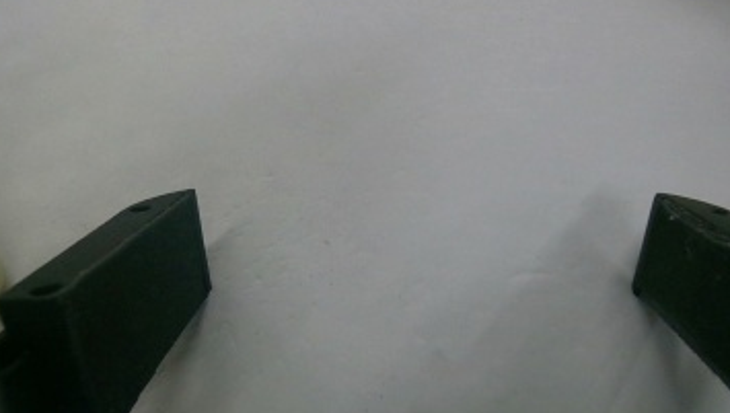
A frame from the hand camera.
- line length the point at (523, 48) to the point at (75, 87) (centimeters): 12.3
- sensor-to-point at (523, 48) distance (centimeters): 12.7
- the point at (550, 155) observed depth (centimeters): 11.1
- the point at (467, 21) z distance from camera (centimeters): 13.1
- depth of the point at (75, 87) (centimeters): 12.4
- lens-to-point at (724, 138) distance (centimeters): 11.2
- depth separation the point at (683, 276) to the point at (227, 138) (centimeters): 4.8
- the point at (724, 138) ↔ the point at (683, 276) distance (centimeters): 6.8
